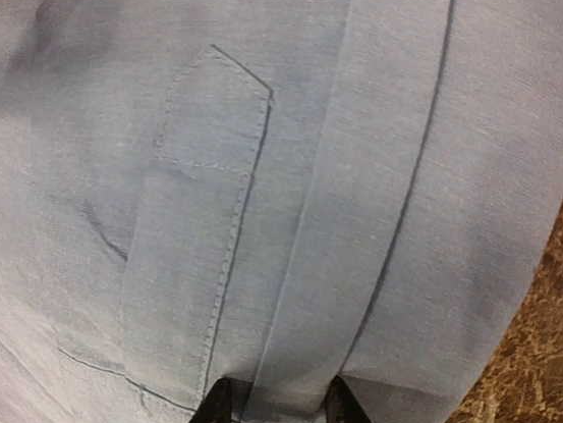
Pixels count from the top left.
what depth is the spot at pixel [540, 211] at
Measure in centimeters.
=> 7 cm.
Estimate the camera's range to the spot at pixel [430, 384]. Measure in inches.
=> 3 in.
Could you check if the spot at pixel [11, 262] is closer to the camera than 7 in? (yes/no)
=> Yes.
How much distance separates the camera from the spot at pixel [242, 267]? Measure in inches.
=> 3 in.
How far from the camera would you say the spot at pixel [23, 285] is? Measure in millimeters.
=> 115 mm.
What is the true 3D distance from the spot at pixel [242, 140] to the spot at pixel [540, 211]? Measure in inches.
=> 3 in.
